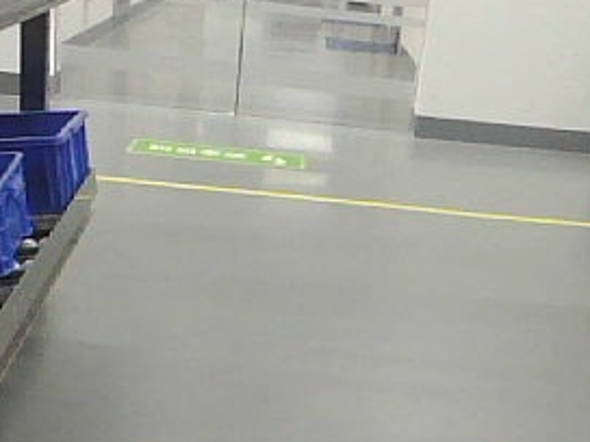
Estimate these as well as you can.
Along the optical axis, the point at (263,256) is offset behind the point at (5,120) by 0.72 metres.
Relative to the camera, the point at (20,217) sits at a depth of 2.07 metres.
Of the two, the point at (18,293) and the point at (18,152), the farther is the point at (18,152).
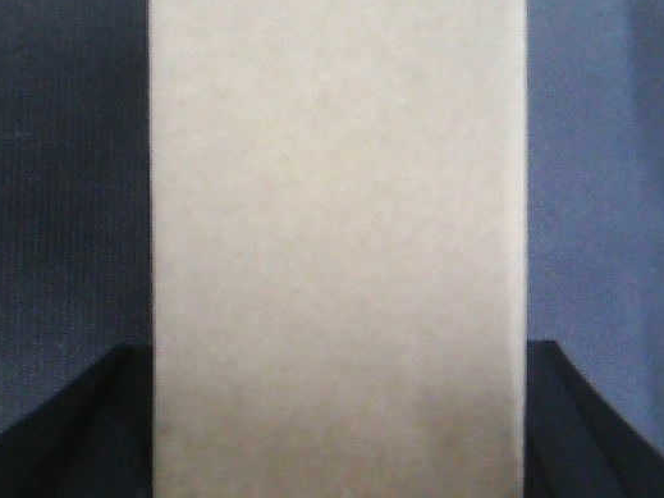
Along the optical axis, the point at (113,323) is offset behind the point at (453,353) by 0.17 metres.
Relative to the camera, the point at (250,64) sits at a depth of 0.08 metres.
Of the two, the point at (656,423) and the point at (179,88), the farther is the point at (656,423).
